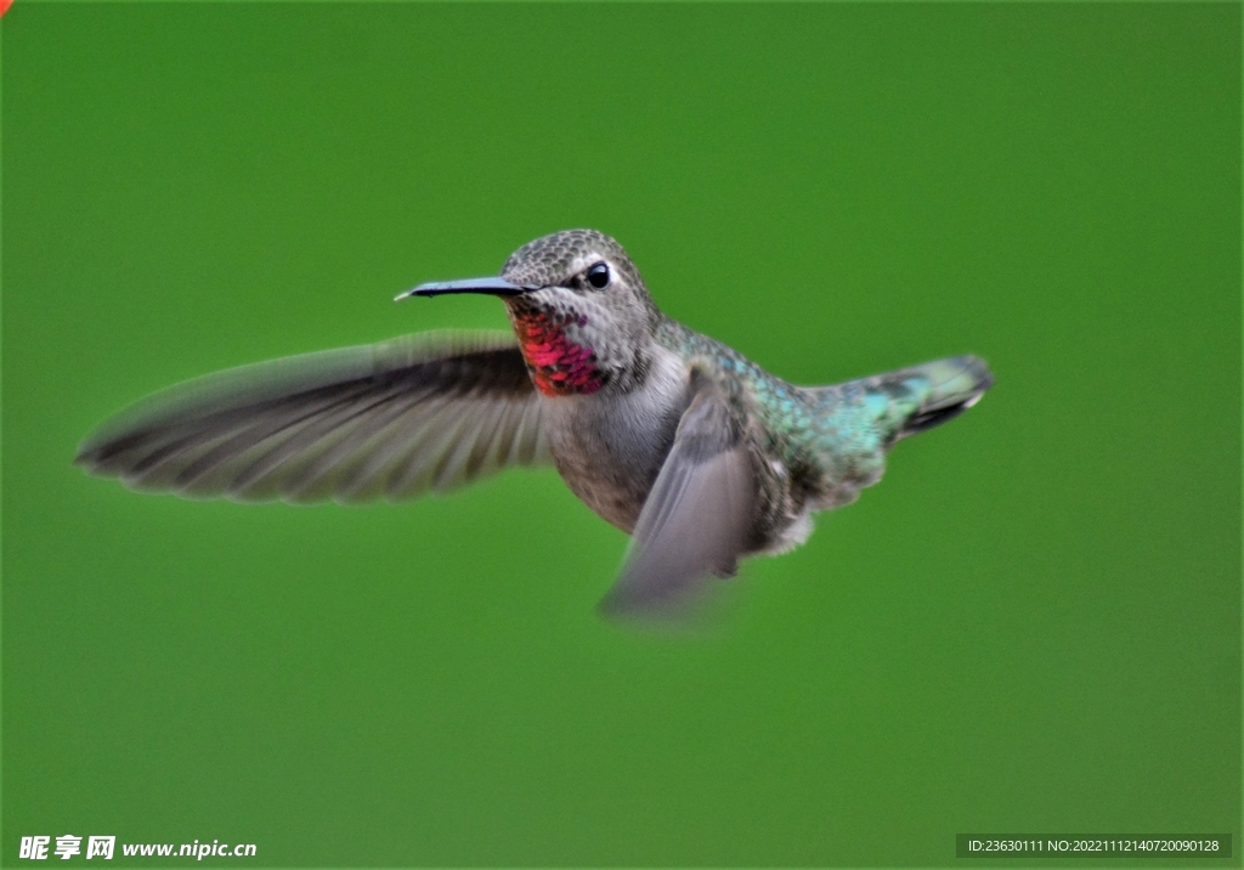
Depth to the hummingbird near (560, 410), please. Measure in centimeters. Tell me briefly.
21.0 cm.
